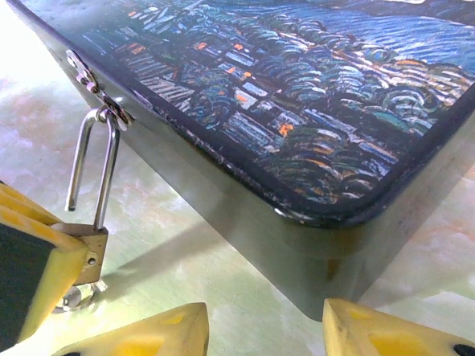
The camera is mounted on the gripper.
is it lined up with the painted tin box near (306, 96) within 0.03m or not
No.
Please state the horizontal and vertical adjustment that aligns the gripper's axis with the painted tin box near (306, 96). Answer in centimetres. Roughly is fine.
The gripper should go 1cm to the right and 6cm up.
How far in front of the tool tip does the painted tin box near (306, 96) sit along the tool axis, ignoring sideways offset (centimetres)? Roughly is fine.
That'd be 1cm.
